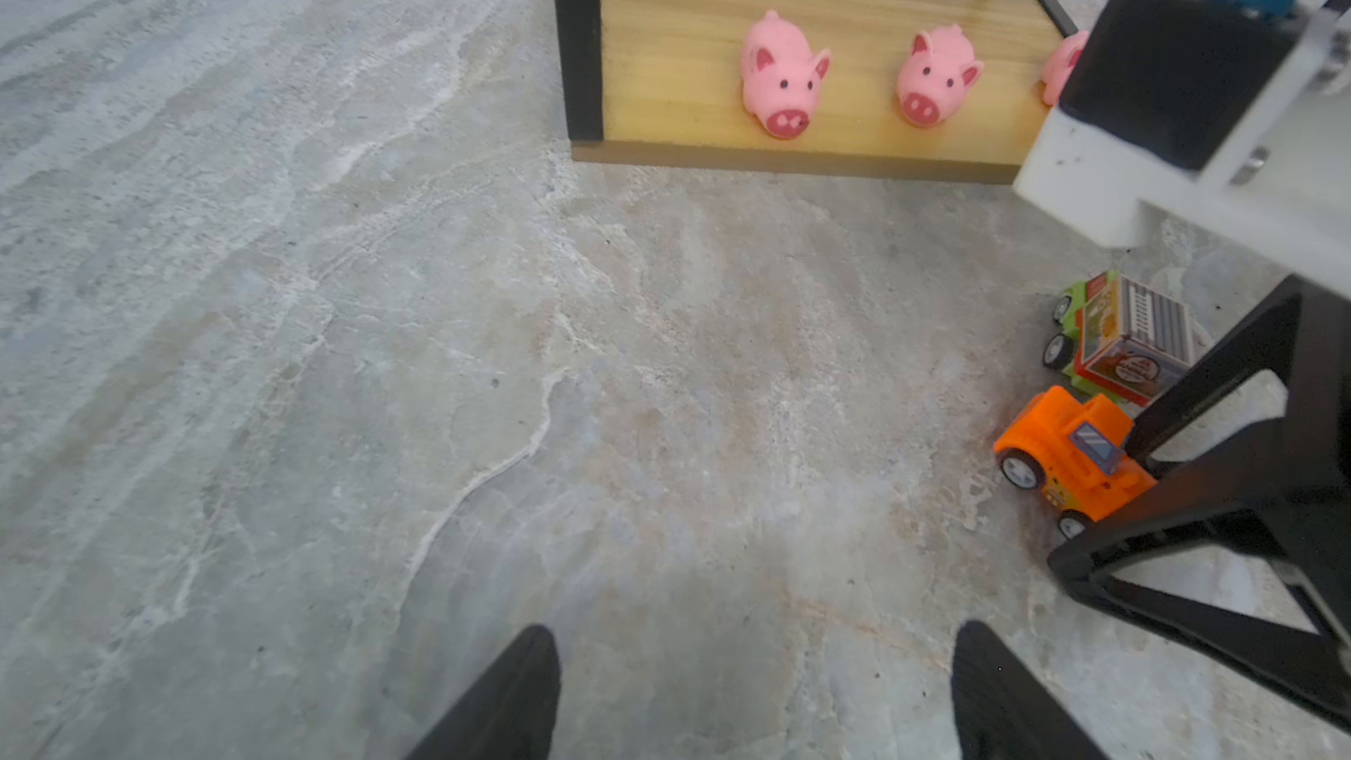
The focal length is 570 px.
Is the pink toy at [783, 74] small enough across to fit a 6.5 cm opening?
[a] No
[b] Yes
b
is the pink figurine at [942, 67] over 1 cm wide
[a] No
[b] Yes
b
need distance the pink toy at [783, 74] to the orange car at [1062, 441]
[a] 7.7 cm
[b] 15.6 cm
b
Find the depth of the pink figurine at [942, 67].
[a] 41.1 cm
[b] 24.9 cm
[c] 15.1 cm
b
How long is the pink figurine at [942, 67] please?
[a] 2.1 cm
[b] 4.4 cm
b
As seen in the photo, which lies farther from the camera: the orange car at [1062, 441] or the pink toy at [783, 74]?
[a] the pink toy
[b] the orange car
a
